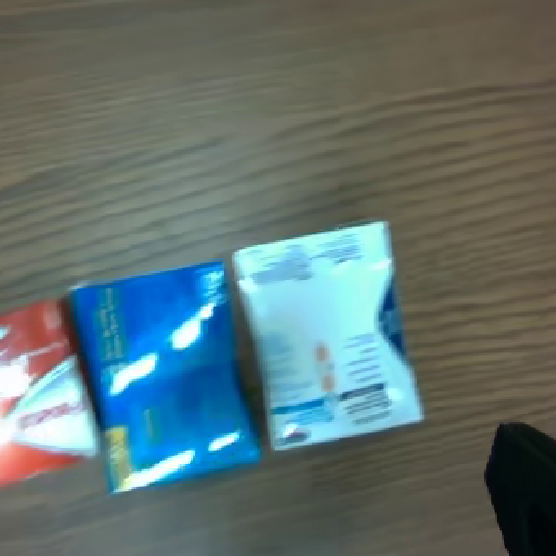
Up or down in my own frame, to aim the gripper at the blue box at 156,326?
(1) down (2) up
1
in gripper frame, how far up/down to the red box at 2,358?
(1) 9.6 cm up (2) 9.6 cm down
2
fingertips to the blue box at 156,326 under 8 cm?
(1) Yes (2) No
2
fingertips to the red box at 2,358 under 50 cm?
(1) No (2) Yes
2
